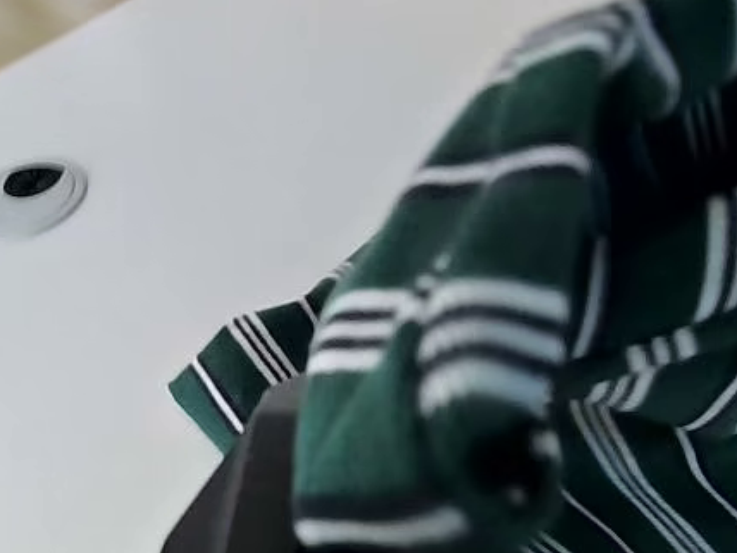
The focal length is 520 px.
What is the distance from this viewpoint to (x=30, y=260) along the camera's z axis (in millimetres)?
229

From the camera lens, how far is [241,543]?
5.5 cm

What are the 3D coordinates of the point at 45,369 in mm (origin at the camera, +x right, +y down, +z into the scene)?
(-128, 37, 194)

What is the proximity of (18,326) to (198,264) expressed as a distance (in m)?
0.079

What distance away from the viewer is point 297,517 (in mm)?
60

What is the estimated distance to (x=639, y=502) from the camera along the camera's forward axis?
0.465 ft

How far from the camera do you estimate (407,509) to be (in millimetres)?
58

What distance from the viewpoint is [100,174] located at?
0.874ft

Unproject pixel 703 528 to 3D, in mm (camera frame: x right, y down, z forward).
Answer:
(87, 66, 139)

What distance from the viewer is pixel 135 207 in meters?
0.251

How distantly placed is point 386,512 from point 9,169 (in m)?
0.298

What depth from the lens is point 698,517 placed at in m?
0.140

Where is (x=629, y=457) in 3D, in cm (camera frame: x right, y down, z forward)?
(7.2, 5.1, 14.8)

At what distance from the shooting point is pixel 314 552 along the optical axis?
0.189 feet
